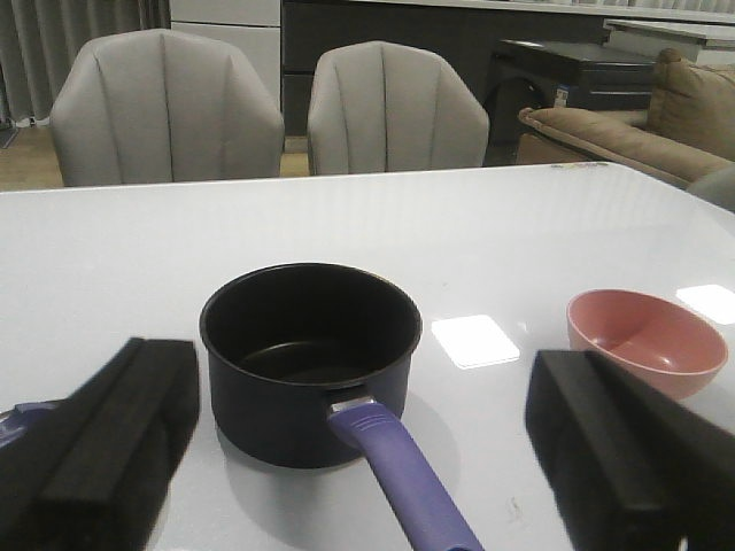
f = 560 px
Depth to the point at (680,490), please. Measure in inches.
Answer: 2.9 in
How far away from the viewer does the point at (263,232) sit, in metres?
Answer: 0.754 m
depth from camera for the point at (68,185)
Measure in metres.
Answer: 1.163 m
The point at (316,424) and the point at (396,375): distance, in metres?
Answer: 0.064 m
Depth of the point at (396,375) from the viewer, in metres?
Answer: 0.396 m
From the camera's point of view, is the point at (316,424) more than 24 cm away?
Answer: yep
